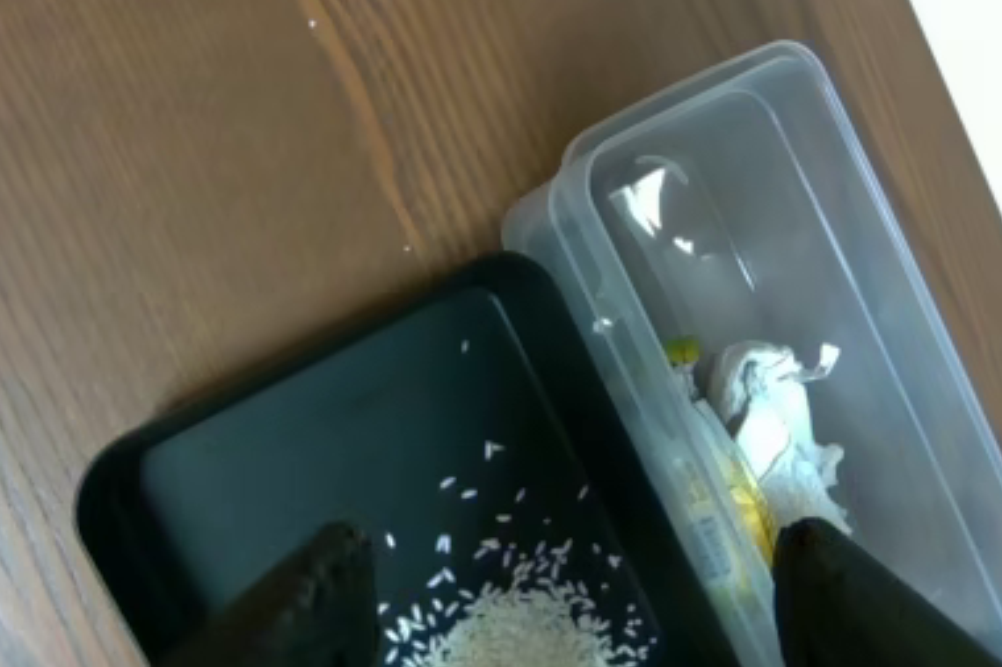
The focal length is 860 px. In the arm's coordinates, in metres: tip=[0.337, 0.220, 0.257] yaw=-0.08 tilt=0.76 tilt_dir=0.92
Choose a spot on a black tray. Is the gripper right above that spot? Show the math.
Black tray: pixel (330, 444)
Spot straight below the gripper: (250, 447)
Error right in the image ≈ 0.030 m
Error up in the image ≈ 0.000 m
Image right, in the arm's axes = (cos(yaw), sin(yaw)) = (cos(-0.08), sin(-0.08)) = (0.997, -0.080)
Image up, in the arm's axes = (-sin(yaw), cos(yaw)) = (0.080, 0.997)
Move = error right · image right + error up · image up = 0.030 · (0.997, -0.080) + 0.000 · (0.080, 0.997) = (0.030, -0.002) m
Goal = tip + move = (0.337, 0.220) + (0.030, -0.002) = (0.367, 0.218) m
Length of the move = √(0.030² + (-0.002)²) = 0.030 m
Lined up (within 0.02 m)? 0.030 ≥ 0.02, so no
